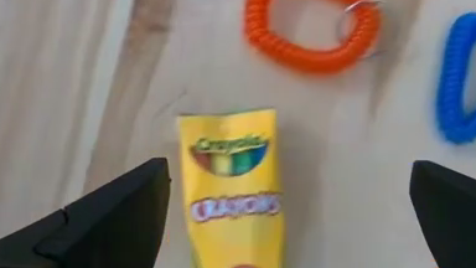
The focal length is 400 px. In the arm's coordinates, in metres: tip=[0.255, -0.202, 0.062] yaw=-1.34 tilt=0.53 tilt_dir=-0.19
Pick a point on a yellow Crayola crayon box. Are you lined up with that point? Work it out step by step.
Yellow Crayola crayon box: at (228, 143)
Spot straight below the gripper: (258, 177)
Gap right in the picture ≈ -0.011 m
Gap up in the picture ≈ 0.012 m
Picture right, in the arm's axes = (cos(yaw), sin(yaw)) = (cos(-1.34), sin(-1.34)) = (0.229, -0.973)
Picture up, in the arm's axes = (-sin(yaw), cos(yaw)) = (0.973, 0.229)
Move = gap right × picture right + gap up × picture up = -0.011 × (0.229, -0.973) + 0.012 × (0.973, 0.229) = (0.009, 0.013) m
Goal = tip + move = (0.255, -0.202) + (0.009, 0.013) = (0.264, -0.189) m
Distance to move = √(0.009² + 0.013²) = 0.016 m
Lined up (within 0.02 m)? 0.016 < 0.02, so yes
